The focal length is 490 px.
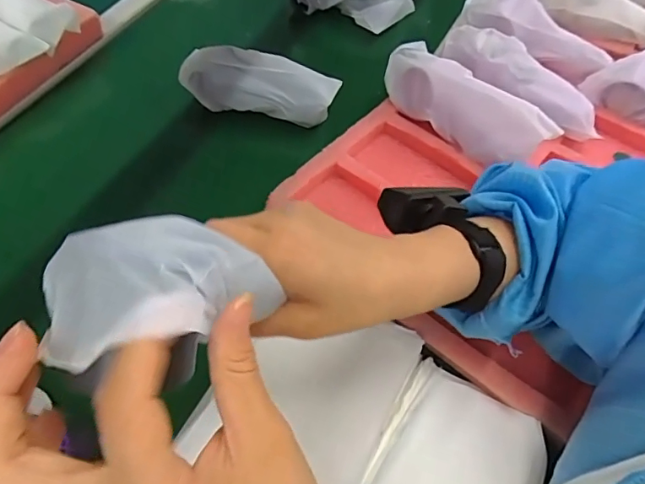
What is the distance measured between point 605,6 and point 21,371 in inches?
28.62

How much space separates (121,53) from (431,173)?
0.447 meters

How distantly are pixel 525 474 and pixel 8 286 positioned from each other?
0.504 meters

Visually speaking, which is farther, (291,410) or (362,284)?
(291,410)

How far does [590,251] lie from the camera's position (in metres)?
0.300

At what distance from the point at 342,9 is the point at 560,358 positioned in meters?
0.539

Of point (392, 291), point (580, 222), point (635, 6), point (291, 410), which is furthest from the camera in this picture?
point (635, 6)

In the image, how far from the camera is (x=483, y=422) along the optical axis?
1.254 ft

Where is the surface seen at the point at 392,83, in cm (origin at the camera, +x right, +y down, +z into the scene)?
(7.6, -17.1, 52.3)

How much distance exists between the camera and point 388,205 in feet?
1.171

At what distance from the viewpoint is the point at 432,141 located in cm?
51.5

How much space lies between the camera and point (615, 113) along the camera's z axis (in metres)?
0.531

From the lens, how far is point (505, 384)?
1.239ft

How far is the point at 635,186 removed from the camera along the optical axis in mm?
302

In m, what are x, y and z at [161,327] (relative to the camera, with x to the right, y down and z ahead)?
(-0.055, 0.029, 0.165)

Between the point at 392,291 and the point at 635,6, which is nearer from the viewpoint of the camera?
the point at 392,291

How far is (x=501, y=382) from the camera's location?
1.244ft

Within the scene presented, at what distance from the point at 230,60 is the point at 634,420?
0.501 m

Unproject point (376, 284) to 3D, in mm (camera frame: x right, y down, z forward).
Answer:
(30, 24, 270)

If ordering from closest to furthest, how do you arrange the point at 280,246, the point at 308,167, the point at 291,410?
the point at 280,246 < the point at 291,410 < the point at 308,167

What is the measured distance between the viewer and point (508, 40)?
534mm

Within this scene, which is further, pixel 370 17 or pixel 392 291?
pixel 370 17

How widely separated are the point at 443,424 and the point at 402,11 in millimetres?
541
